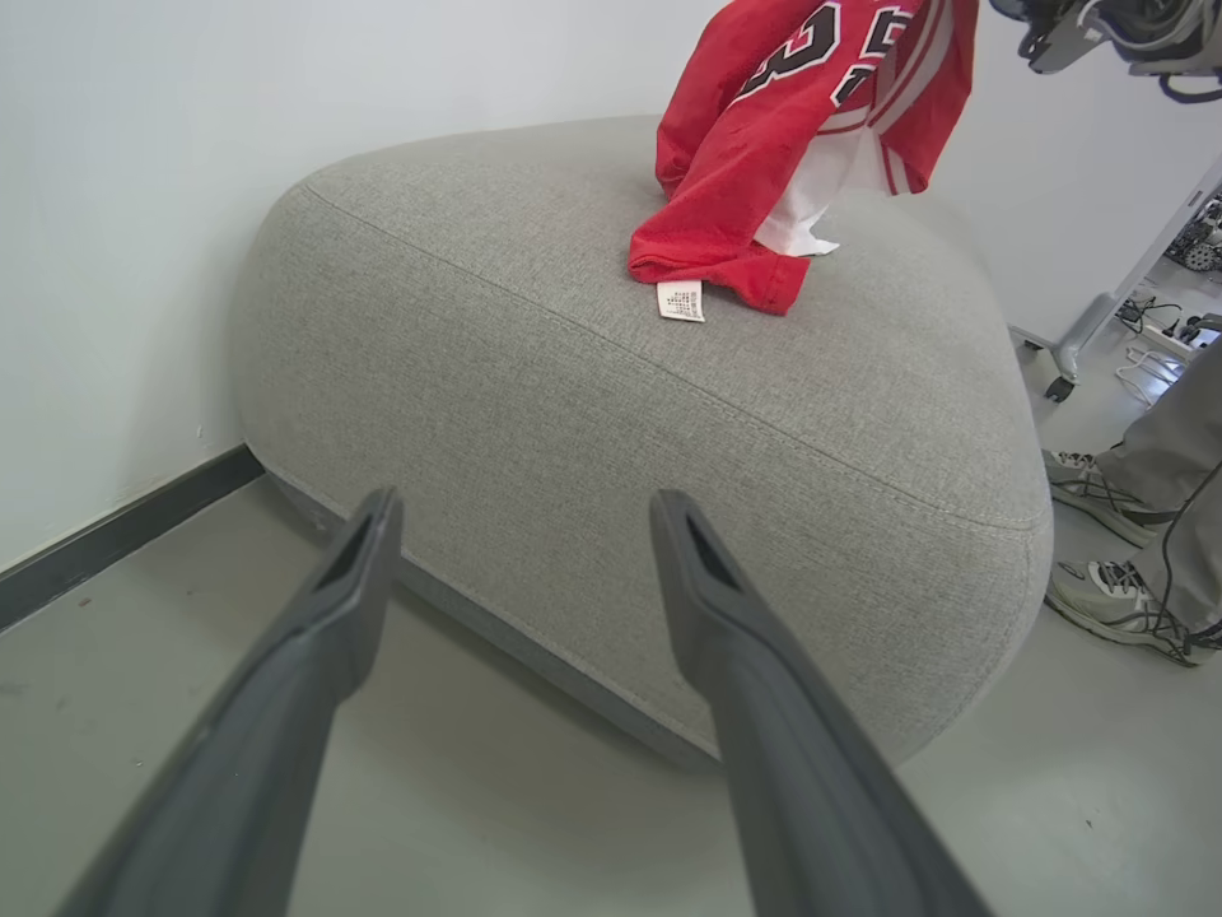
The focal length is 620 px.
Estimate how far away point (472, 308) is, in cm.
35.5
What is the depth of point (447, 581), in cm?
43.9
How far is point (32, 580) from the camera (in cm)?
43.8
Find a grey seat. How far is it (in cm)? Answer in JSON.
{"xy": [469, 371], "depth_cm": 35.8}
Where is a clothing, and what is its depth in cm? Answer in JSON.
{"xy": [814, 110], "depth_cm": 32.4}
